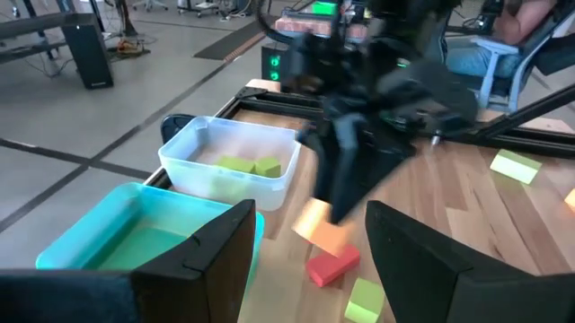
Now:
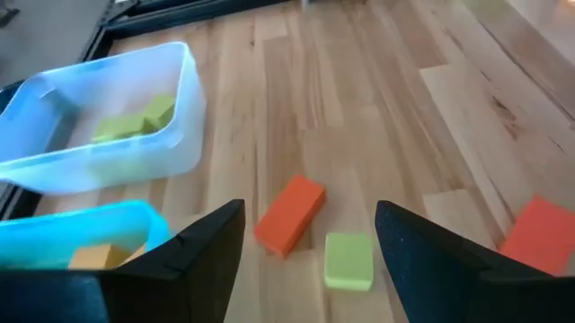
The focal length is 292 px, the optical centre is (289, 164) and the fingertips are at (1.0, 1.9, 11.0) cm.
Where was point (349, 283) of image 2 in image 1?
[360, 315]
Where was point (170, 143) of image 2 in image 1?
[274, 187]
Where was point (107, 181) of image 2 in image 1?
[217, 193]
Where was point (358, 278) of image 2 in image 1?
[368, 309]
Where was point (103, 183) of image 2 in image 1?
[213, 194]
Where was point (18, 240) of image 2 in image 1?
[155, 202]
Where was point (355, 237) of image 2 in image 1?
[375, 286]
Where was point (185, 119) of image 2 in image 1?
[287, 178]
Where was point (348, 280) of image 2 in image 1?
[361, 308]
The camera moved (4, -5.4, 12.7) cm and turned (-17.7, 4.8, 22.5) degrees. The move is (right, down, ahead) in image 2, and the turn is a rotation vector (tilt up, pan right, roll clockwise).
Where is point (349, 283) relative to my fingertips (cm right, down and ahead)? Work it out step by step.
In image 1: (360, 315)
Lens distortion: small
Corrected for the turn = (360, 315) rotated by (17.7, -4.8, -22.5) degrees = (360, 185)
Disparity in y = 185 - 283 = -98 px
Pixels from centre = 185 - 164 = 21 px
Depth = (focal length * move down - pixels from centre * move ahead) / disparity = (292 * (-5.4) - 21 * 12.7) / (-98) = (-1576.8 - 266.7) / (-98) = -1843.5 / (-98) = 18.8 cm
Right of the camera = (x - centre x) * depth / focal length = (349 - 289) * 18.8 / 292 = 3.9 cm
Down from the camera = (y - centre y) * depth / focal length = (283 - 164) * 18.8 / 292 = 7.7 cm
Offset = (right, down, depth) - fingertips = (3.9, 7.7, 18.8) - (1.0, 1.9, 11.0) = (2.9, 5.8, 7.8) cm
If I closed now, would that point be between the fingertips? no
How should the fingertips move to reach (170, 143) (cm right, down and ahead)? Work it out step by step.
In image 1: (274, 187)
Lens distortion: small
Corrected for the turn = (274, 187) rotated by (17.7, -4.8, -22.5) degrees = (242, 107)
Disparity in x = 242 - 170 = 72 px
Pixels from centre = 242 - 289 = -47 px
Depth = (focal length * move right - pixels from centre * move ahead) / disparity = (292 * 4 - (-47) * 12.7) / 72 = (1168 - (-596.9)) / 72 = 1764.9 / 72 = 24.5 cm
Right of the camera = (x - centre x) * depth / focal length = (170 - 289) * 24.5 / 292 = -10.0 cm
Down from the camera = (y - centre y) * depth / focal length = (143 - 164) * 24.5 / 292 = -1.8 cm
Offset = (right, down, depth) - fingertips = (-10.0, -1.8, 24.5) - (1.0, 1.9, 11.0) = (-11.0, -3.7, 13.5) cm
If I closed now, would that point be between the fingertips? no
